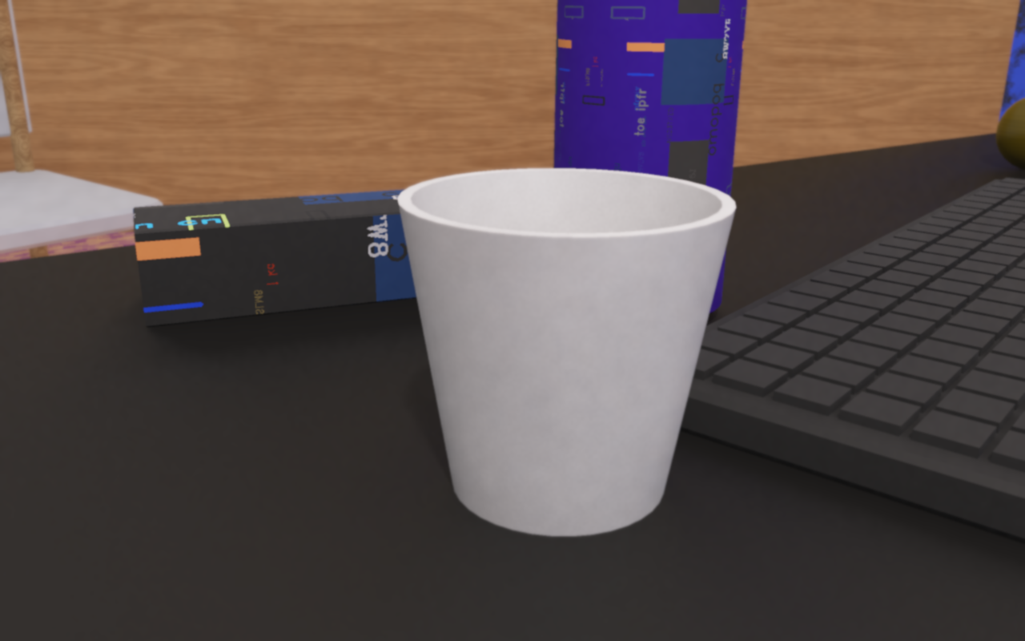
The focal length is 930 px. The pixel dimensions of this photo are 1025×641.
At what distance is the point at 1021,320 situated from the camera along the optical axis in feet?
1.081

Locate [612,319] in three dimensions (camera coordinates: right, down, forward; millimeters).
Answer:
(21, 0, 194)

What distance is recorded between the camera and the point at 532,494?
8.49 inches

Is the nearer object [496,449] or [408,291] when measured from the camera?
[496,449]

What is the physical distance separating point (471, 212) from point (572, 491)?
8.1cm

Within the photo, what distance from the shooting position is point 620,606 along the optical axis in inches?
7.68

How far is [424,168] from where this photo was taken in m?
3.083

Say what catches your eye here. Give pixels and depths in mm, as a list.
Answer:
- cup [563, 334]: 195 mm

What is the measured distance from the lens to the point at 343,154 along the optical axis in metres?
3.044

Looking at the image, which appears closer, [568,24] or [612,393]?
[612,393]

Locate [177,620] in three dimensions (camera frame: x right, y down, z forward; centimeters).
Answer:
(-6.8, 6.1, 18.9)

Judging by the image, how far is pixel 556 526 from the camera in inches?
8.62

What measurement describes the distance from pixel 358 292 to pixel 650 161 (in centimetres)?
13.3

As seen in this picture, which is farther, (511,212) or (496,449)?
(511,212)

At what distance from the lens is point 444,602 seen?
0.196 meters

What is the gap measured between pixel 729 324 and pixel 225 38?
2.896 m

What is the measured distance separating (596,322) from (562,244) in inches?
0.76

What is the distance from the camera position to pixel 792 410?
0.256 metres
